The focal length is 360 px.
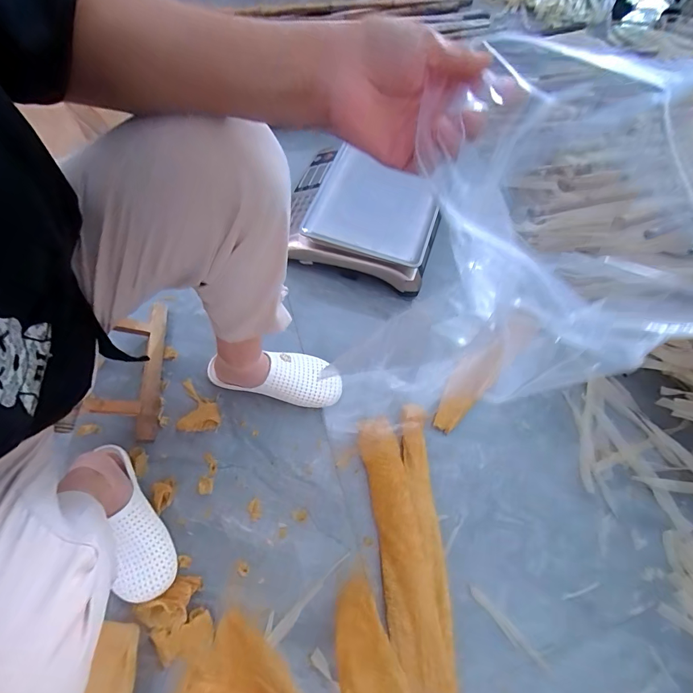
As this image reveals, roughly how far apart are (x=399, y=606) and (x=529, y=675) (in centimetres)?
20.3

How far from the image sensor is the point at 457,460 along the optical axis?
2.023ft

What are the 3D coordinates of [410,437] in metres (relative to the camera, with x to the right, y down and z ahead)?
(0.108, 0.154, 0.607)

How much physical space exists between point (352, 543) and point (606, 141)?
0.922 meters

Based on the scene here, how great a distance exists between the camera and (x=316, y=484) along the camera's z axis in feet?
1.974

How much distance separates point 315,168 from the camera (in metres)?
0.840

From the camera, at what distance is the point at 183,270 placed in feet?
1.207

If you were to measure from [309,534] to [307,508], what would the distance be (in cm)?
3.8

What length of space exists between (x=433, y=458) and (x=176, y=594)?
17.28 inches

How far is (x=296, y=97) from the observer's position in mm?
238

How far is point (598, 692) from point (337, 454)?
48.4cm

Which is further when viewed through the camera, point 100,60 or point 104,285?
point 104,285

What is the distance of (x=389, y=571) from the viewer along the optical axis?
1.744ft

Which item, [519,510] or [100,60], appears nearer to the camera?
[100,60]

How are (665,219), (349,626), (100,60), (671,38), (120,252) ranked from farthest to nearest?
(671,38) > (665,219) > (349,626) > (120,252) > (100,60)

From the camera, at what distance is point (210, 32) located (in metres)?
0.241

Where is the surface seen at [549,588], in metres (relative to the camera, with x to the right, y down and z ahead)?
(0.308, 0.367, 0.544)

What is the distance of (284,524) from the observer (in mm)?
576

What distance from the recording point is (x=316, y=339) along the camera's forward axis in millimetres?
816

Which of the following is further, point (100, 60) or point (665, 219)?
point (665, 219)

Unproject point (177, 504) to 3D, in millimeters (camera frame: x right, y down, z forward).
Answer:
(-271, 253, 576)

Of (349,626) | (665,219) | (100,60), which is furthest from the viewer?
(665,219)

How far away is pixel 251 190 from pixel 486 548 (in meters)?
0.602
